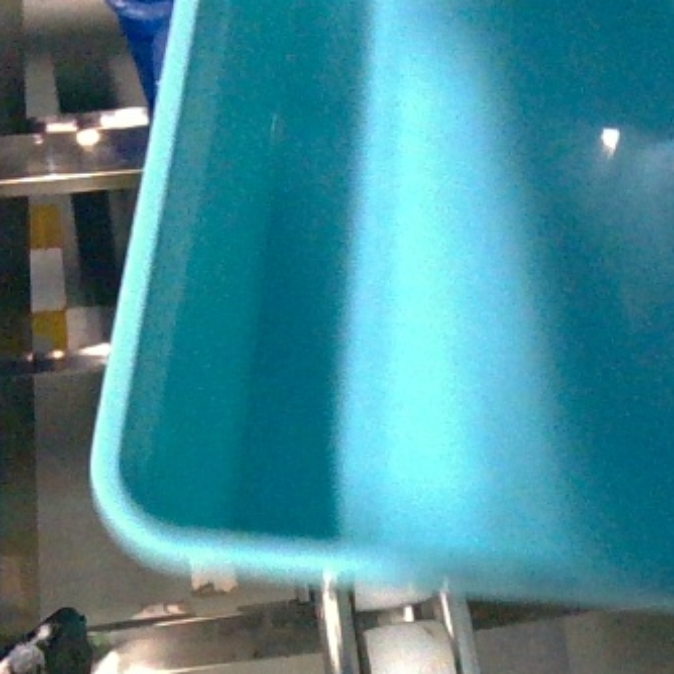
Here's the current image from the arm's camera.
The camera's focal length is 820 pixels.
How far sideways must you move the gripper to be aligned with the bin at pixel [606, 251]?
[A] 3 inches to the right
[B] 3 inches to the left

[A] 3 inches to the right

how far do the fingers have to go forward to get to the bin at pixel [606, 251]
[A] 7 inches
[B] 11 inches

[A] 7 inches

